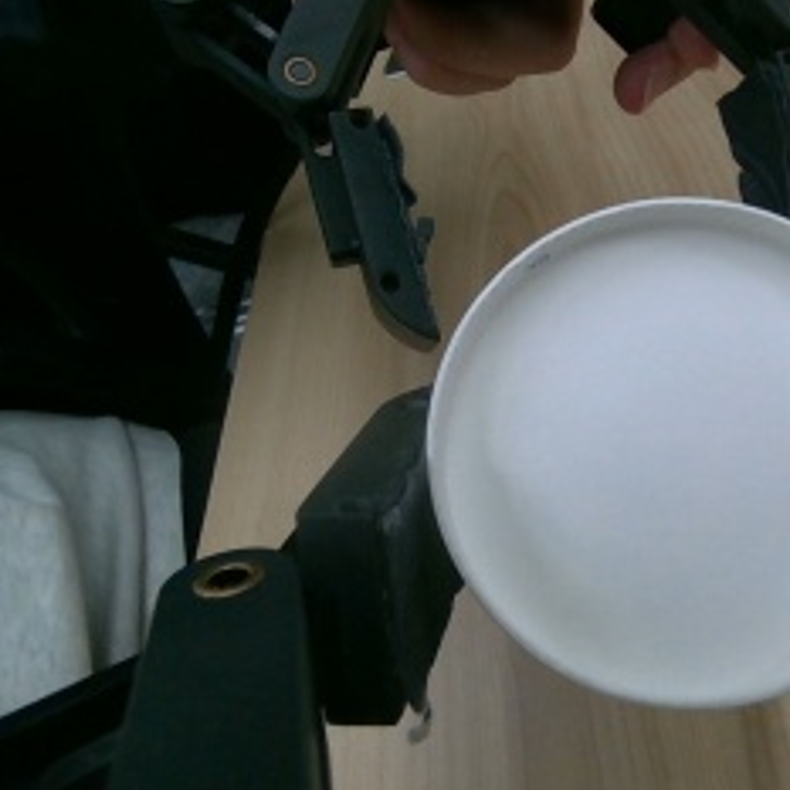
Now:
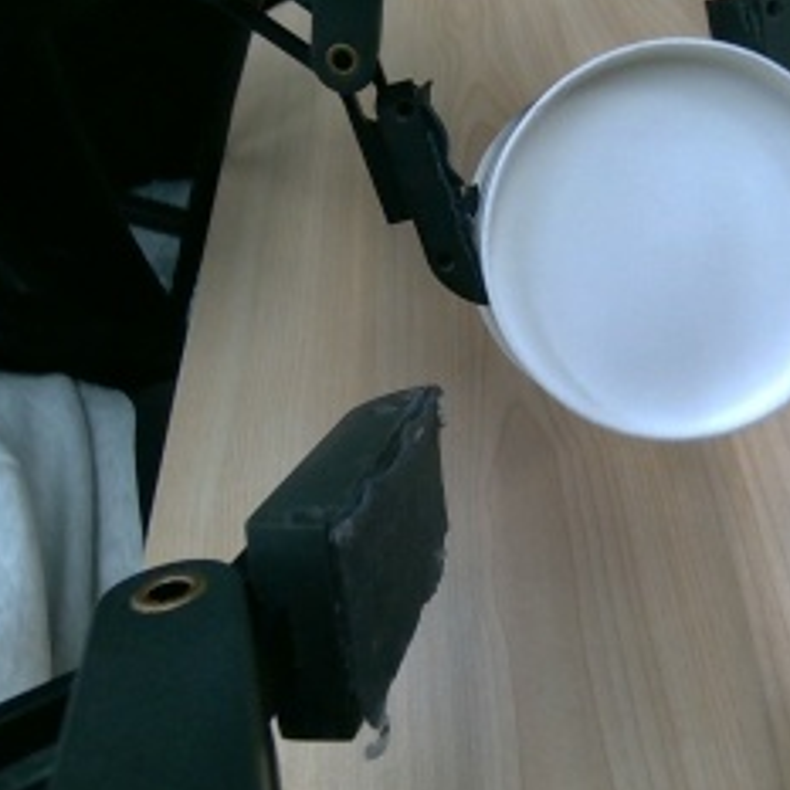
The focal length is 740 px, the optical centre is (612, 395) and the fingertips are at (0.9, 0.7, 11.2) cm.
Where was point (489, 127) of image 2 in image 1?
[513, 197]
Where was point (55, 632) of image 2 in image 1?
[99, 664]
